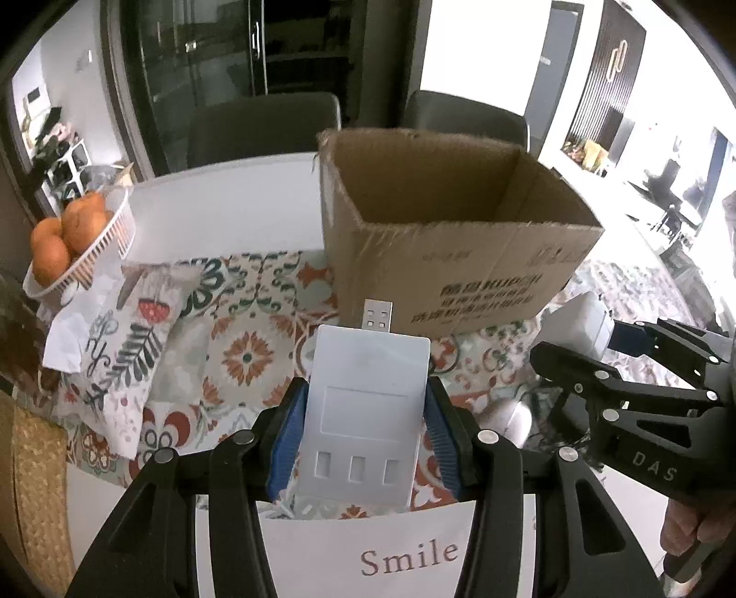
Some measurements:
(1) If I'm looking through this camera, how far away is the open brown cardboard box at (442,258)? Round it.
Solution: 16 centimetres
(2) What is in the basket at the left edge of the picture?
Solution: Orange fruit
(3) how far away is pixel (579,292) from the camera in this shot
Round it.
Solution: 34 centimetres
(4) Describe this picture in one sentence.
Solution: A black gripper holds a flat white device with a USB plug over a table with a patterned cloth, with a box, a basket of fruit and another gripper nearby.
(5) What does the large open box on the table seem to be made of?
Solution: Cardboard
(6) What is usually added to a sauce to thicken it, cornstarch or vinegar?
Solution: Cornstarch
